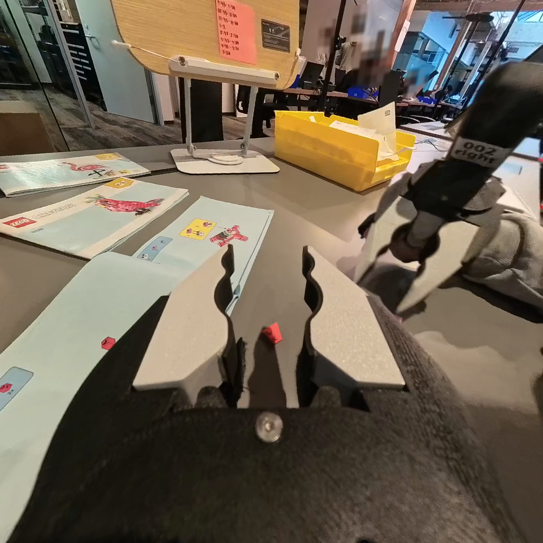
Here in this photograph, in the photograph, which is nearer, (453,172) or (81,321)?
(81,321)

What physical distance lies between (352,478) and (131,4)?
21.42 inches

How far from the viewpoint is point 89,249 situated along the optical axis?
0.243m

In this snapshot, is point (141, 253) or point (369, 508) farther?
point (141, 253)

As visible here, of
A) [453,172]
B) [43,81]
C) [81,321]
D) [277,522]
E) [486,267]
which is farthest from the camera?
[43,81]

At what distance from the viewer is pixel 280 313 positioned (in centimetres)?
22.0

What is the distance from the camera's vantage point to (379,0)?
15.768 ft

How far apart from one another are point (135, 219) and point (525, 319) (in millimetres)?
490

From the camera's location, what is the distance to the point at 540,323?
10.21 inches

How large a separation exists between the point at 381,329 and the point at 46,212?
38.7cm

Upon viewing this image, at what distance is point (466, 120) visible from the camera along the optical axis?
18.1 centimetres

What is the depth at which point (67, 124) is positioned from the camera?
9.847ft

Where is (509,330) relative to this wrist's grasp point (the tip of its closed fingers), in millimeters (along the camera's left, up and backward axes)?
(-254, -79, -92)

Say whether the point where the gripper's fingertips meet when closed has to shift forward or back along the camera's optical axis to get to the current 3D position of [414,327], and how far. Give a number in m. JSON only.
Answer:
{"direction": "forward", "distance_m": 0.078}

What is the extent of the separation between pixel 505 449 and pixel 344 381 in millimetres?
193

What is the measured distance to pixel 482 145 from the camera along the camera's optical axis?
192 mm

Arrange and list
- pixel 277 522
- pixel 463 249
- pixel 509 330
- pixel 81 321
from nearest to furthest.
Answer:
pixel 277 522
pixel 81 321
pixel 463 249
pixel 509 330

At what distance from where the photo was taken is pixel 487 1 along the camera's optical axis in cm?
421.9

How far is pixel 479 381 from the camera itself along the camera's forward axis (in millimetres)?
194

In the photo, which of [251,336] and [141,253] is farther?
[141,253]

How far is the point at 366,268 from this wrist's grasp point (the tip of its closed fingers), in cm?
9.9

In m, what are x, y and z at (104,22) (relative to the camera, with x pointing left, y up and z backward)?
(2.214, 3.302, -3.021)

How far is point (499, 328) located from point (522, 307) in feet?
0.208

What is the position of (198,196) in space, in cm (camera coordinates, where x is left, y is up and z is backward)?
(12.2, 12.5, -38.1)

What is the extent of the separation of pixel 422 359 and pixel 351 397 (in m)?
0.025

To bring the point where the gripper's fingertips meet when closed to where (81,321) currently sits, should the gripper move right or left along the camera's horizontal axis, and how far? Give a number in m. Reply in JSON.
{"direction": "left", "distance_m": 0.143}

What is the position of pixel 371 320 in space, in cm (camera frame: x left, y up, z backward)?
(-3.6, -1.8, -8.2)
